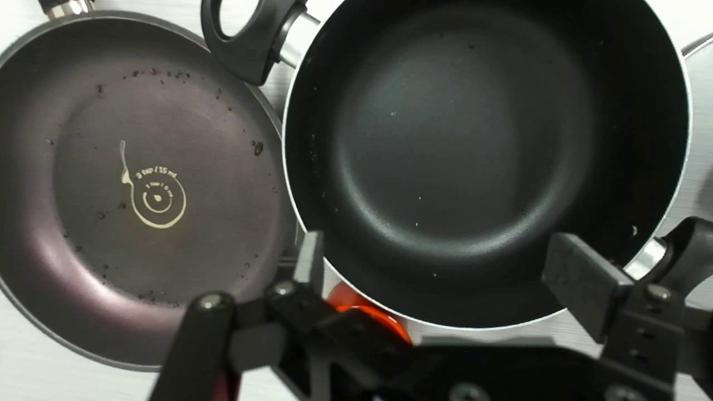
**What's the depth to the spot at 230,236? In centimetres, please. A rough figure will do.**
Looks like 41 centimetres.

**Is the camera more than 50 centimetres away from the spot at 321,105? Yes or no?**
no

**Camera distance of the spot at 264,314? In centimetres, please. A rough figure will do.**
It's roughly 11 centimetres from the lens.

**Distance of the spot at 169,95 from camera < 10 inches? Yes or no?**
no

